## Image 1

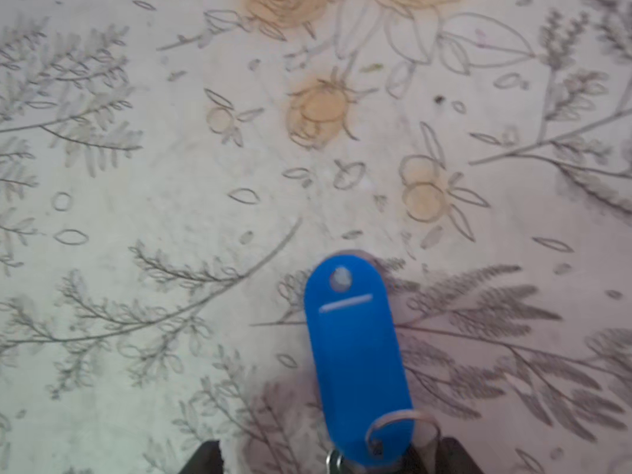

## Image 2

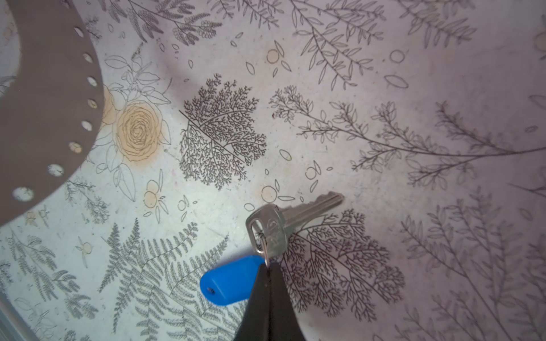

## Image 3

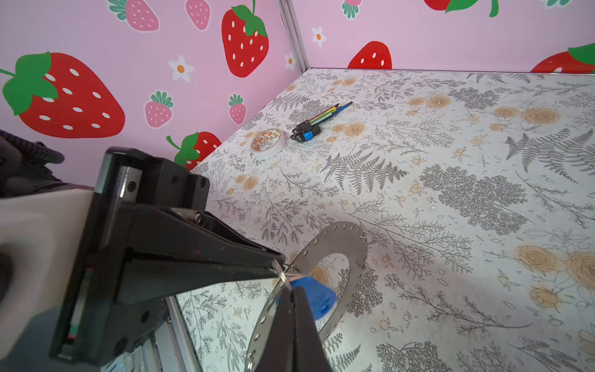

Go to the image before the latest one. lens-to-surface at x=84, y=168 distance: 141mm.
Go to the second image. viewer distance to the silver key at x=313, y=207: 102mm.
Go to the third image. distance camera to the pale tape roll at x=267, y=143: 541mm.
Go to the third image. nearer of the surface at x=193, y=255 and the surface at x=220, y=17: The surface at x=193, y=255.
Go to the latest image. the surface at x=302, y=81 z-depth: 735mm.
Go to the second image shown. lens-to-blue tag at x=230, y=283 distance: 104mm.
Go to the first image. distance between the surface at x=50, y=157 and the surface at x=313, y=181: 85mm.
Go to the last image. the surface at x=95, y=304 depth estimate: 98mm.
